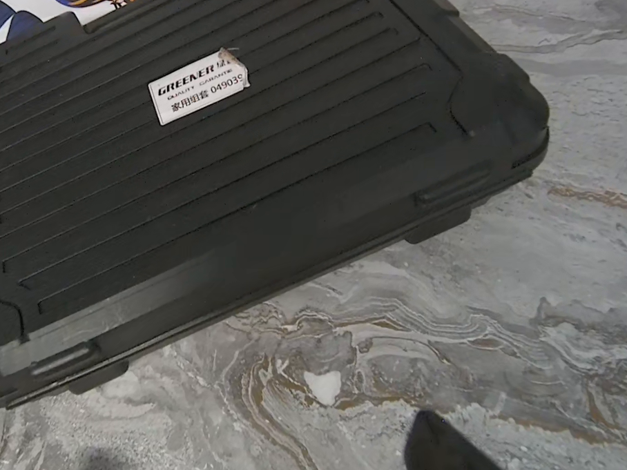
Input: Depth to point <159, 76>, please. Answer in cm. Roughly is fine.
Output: about 30 cm
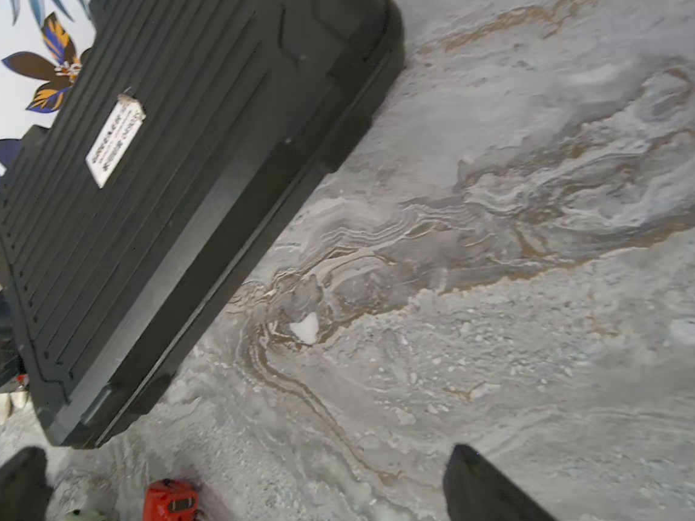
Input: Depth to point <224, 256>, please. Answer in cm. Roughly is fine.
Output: about 25 cm
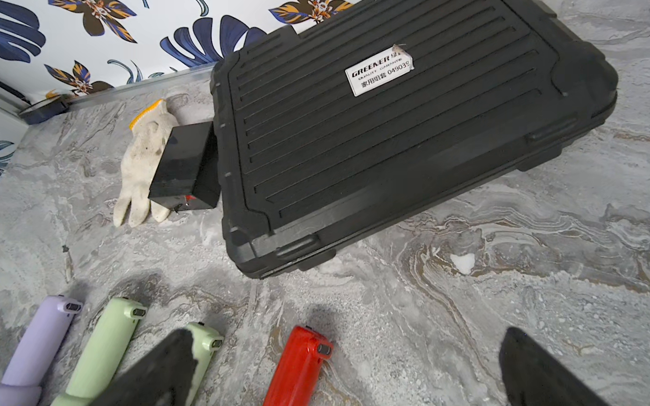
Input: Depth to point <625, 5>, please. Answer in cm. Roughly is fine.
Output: about 31 cm
